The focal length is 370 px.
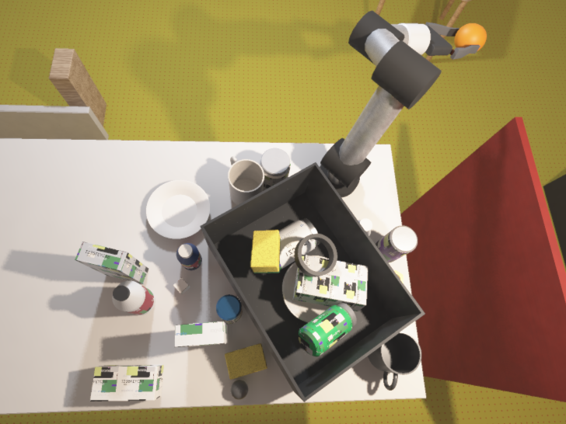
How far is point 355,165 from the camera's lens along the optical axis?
904 mm

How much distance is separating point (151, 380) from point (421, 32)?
3.252ft

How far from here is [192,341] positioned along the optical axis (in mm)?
703

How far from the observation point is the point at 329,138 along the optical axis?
2028 millimetres

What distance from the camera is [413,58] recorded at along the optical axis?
68.5cm

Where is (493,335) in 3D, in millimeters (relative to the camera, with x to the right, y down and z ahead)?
(604, 356, 1086)

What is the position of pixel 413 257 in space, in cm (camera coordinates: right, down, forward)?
(55.5, 19.4, 160.7)

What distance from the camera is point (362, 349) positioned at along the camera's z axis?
0.793m

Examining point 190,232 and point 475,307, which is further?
point 475,307

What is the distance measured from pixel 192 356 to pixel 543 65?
8.677 ft

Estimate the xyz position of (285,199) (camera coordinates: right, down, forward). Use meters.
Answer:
(0.007, -0.031, 0.975)

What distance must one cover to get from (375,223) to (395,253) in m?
0.142

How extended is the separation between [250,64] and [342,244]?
1536mm

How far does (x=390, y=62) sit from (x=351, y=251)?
0.453 meters

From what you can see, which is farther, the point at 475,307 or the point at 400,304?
the point at 475,307

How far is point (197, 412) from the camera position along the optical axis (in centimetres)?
153.8

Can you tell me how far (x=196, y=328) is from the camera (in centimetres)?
71.1

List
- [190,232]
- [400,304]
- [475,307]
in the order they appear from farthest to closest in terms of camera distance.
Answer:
[475,307] > [190,232] > [400,304]

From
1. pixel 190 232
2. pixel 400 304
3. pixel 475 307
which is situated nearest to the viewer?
pixel 400 304

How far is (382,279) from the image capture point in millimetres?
855

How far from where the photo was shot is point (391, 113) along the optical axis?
76.4 centimetres

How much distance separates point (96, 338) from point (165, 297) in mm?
174
